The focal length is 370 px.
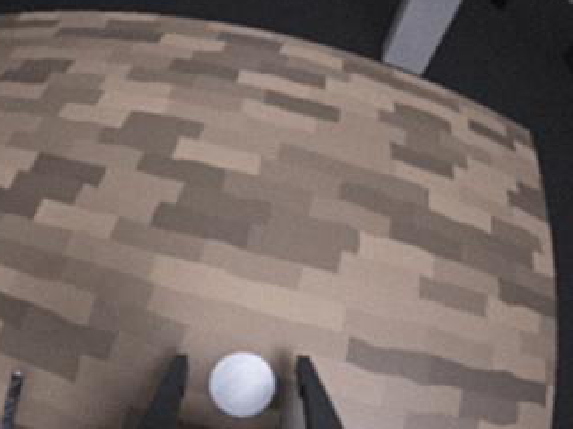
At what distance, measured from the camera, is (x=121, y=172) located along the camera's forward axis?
16.7 centimetres

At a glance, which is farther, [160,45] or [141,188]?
[160,45]

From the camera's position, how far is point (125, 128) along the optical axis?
7.11 inches

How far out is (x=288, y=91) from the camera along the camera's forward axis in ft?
0.69

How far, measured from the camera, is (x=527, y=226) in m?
0.20

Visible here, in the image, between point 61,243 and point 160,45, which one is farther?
point 160,45

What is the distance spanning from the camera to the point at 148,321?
0.449ft

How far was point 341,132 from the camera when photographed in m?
0.20

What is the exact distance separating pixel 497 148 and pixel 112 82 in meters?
0.25

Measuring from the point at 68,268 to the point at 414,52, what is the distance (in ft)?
4.65

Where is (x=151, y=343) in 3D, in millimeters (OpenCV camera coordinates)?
(-53, 50, 133)

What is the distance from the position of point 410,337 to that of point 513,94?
5.870 ft

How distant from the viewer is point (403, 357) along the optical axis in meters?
0.15

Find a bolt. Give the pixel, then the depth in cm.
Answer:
[9,415], 10.0 cm

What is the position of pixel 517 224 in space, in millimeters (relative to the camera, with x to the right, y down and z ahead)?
(141, 1, 200)

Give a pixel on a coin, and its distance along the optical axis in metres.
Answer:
[242,383], 0.131 metres

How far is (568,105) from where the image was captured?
163.1 centimetres

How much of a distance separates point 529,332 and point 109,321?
21.0 centimetres
